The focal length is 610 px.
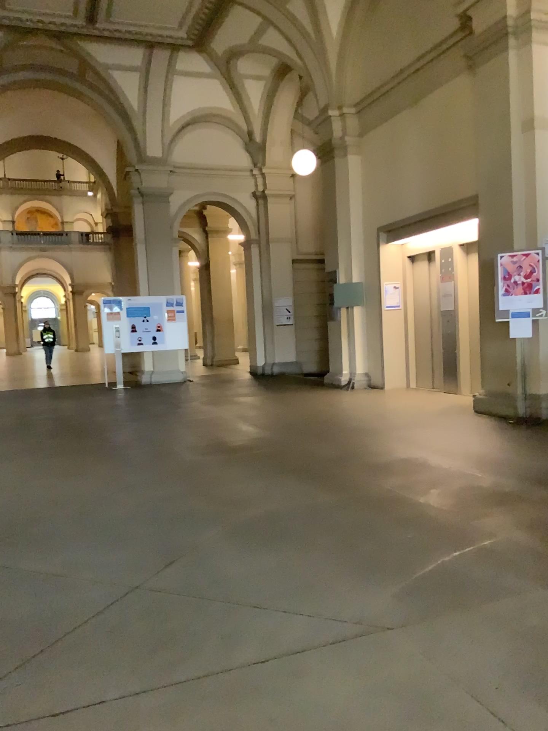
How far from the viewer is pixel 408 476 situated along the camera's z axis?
4305 millimetres

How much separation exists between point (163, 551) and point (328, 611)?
1.07m

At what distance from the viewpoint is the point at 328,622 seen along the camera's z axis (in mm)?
2285

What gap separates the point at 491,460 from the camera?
4.64m

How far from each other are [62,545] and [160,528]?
0.53 meters

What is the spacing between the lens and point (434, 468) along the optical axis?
177 inches

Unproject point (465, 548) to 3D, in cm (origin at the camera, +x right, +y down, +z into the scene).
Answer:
(93, 92, 293)

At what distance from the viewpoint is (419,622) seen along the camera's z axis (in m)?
2.25

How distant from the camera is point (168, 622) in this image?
234 centimetres

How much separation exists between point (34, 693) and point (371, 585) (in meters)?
1.36

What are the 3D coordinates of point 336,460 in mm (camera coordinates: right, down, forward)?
(523, 834, 4941)

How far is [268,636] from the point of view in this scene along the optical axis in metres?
2.20

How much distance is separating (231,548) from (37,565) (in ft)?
3.14

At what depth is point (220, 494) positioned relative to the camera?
13.6ft

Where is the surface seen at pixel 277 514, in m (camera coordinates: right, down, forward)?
(0.02, 0.94, 3.65)

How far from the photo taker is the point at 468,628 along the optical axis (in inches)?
86.4
